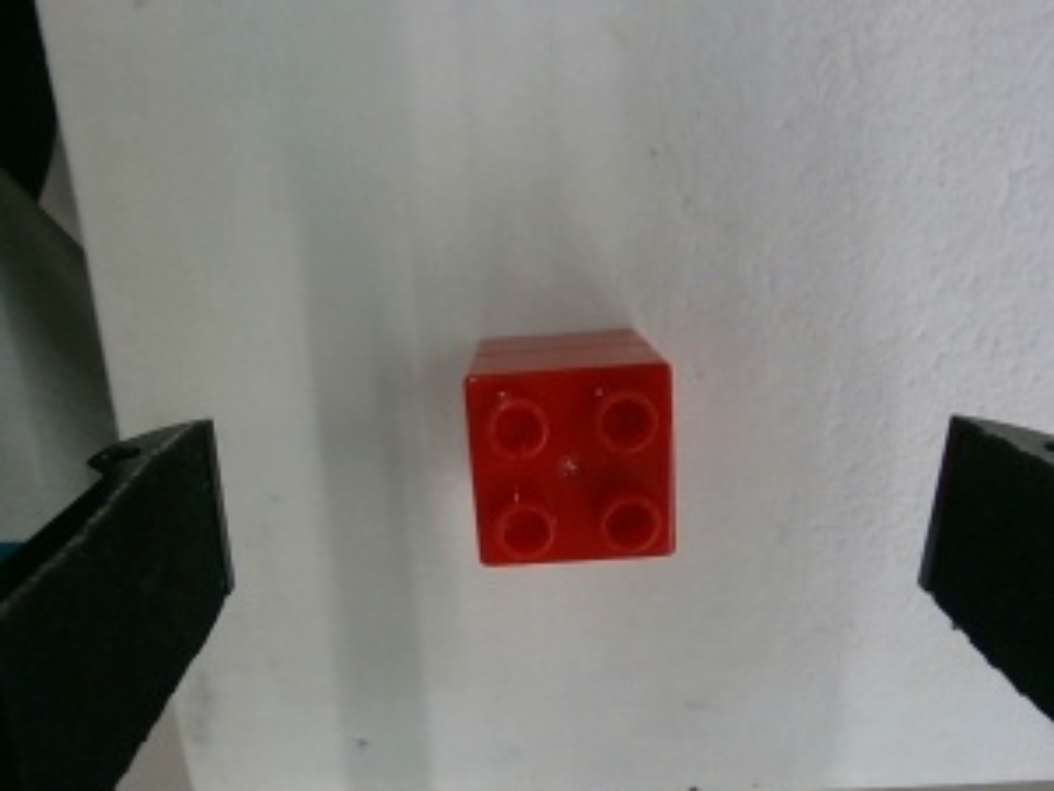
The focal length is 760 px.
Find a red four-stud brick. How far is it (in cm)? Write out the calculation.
Location: (569, 449)
Edges: (472, 454), (671, 441)
Apparent size = sqrt((671 - 472)^2 + (454 - 441)^2) = 199 px
True size ≈ 3.0 cm
Depth = focal length * true size / apparent size = 760 * 3.0 / 199 = 11.5 cm
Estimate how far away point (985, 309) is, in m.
0.15
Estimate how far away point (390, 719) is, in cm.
17.4
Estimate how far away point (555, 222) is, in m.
0.15
